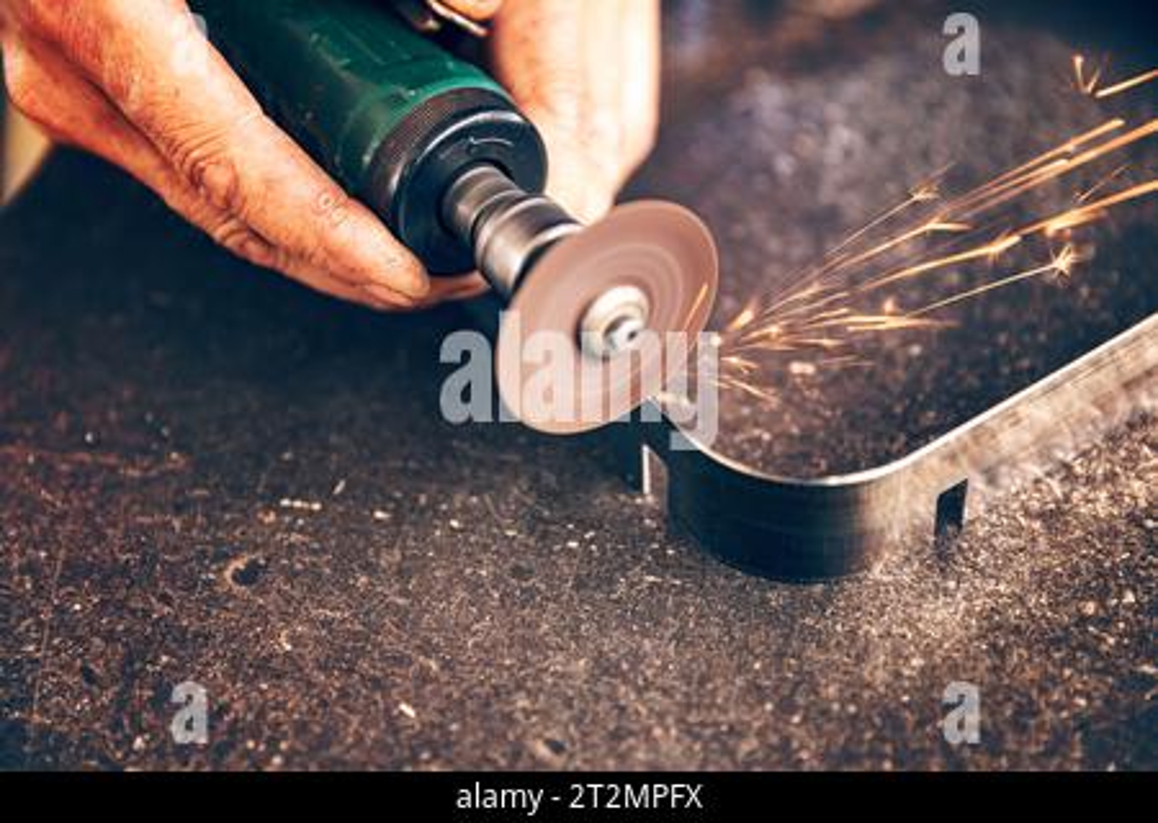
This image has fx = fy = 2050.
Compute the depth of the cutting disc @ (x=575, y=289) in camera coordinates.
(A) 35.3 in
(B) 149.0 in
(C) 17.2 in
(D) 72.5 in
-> C
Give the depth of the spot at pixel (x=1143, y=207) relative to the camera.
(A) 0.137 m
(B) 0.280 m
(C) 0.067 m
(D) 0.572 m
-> D
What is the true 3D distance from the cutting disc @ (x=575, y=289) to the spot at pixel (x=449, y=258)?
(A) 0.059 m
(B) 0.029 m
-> A
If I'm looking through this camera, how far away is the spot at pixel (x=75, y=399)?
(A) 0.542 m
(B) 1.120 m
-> A
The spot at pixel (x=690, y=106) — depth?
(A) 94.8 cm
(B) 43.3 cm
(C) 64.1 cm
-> C
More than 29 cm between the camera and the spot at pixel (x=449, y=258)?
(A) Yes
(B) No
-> A
